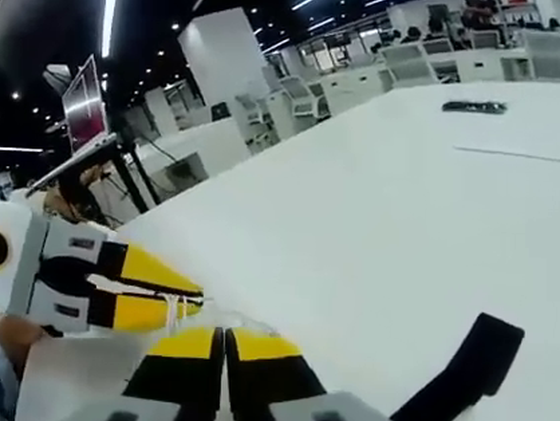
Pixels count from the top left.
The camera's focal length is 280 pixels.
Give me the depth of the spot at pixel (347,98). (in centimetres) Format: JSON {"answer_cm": 288.0}
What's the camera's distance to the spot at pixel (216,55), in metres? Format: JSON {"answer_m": 4.206}
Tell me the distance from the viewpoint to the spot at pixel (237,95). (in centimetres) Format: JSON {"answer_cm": 449.3}
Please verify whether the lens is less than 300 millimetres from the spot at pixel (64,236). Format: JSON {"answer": true}
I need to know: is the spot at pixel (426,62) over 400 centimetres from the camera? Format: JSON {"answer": false}
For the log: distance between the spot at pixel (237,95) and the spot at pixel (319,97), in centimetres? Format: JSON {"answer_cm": 184.7}
